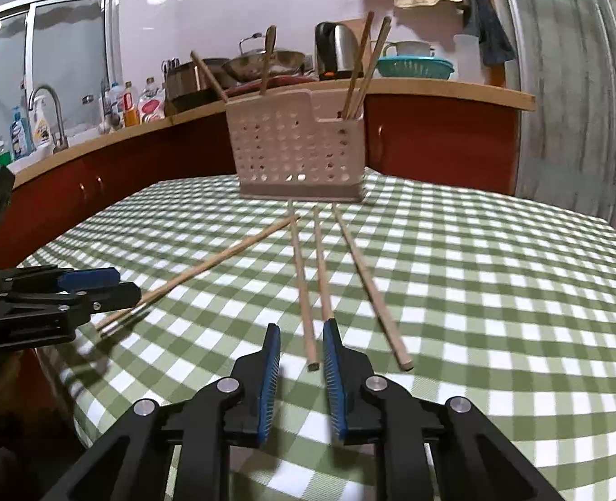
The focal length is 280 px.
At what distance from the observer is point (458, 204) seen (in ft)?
1.046

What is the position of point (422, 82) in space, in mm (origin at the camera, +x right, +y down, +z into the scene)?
(251, -368, 488)

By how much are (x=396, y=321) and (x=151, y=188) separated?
655 mm

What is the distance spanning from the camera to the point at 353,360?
0.304 feet

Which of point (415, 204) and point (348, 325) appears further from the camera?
point (415, 204)

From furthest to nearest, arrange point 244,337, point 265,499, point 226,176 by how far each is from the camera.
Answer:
point 226,176 → point 244,337 → point 265,499

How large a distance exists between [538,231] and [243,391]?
1.132ft

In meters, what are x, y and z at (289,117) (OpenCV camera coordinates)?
(-0.021, -0.161, 0.309)

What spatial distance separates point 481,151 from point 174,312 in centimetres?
65.6

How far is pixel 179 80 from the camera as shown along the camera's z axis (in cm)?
88.7

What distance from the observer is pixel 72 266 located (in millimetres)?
271

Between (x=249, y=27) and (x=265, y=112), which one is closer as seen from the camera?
(x=265, y=112)

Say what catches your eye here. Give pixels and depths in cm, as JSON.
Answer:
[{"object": "kettle", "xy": [337, 51], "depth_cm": 67.2}, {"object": "pink perforated utensil holder", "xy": [298, 153], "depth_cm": 33.0}, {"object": "wooden counter", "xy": [434, 85], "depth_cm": 47.9}]

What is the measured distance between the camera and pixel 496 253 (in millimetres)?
213

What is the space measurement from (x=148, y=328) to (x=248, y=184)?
0.876 ft

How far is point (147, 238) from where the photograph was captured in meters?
0.314

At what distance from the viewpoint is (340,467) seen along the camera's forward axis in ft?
0.286

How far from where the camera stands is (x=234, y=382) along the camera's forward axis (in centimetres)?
7.5
